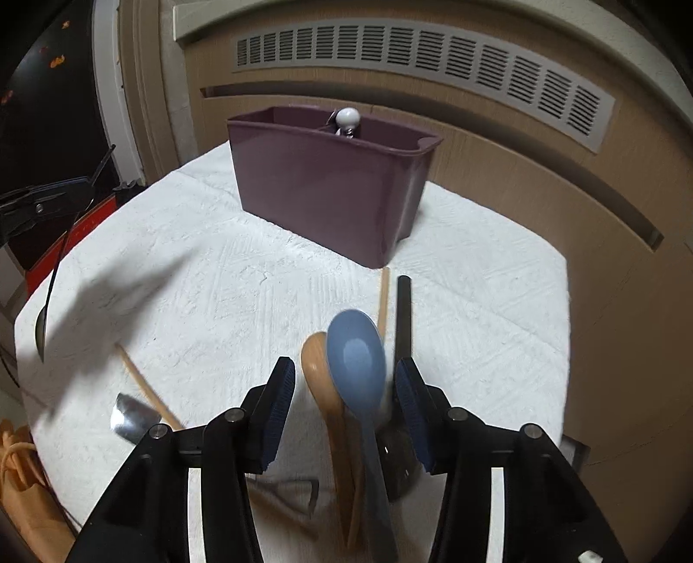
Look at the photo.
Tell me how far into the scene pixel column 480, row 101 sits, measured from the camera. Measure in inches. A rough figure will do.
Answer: 8
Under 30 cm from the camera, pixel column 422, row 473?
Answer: Yes.
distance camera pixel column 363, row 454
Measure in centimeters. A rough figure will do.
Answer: 13
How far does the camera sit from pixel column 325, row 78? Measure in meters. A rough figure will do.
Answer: 0.29
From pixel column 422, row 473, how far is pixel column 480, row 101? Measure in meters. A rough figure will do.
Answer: 0.35
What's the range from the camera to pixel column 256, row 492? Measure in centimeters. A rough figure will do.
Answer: 11
